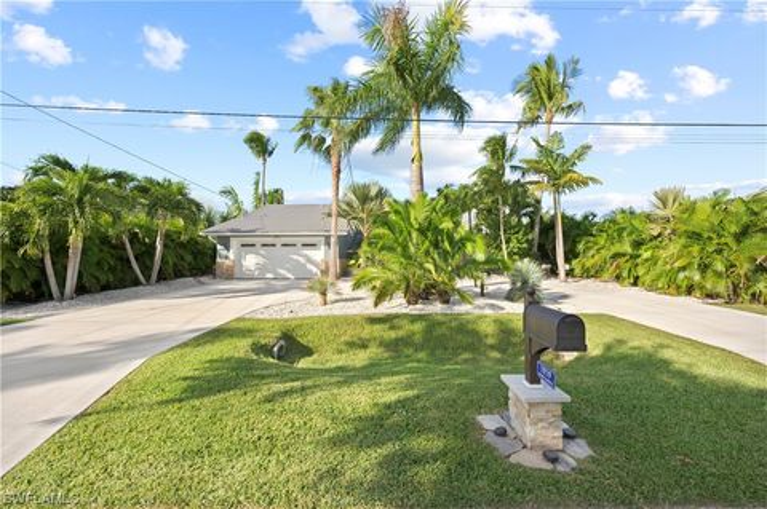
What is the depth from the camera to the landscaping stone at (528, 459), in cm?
313.5
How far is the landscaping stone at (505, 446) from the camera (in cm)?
332.2
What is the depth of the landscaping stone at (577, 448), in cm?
325.6
